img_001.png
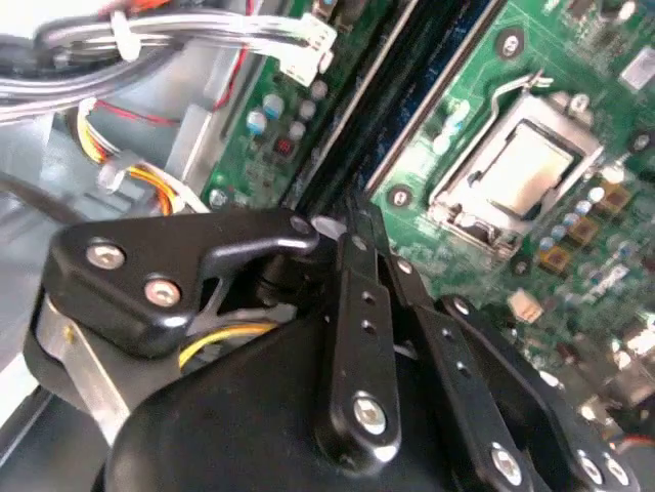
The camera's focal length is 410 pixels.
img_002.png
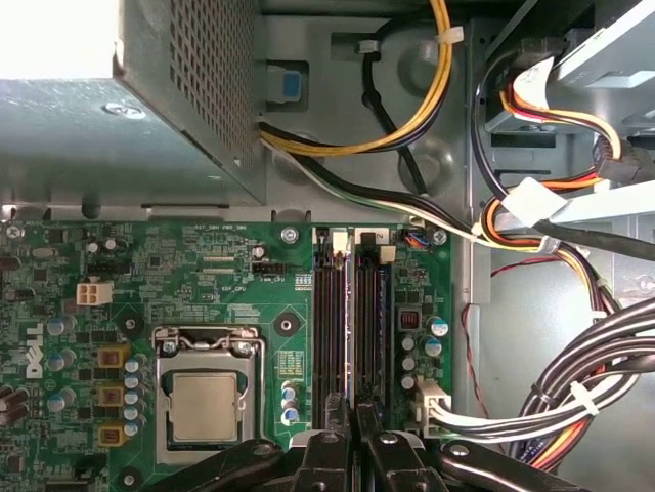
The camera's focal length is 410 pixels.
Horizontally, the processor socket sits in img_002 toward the left.
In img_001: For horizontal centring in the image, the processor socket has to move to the left.
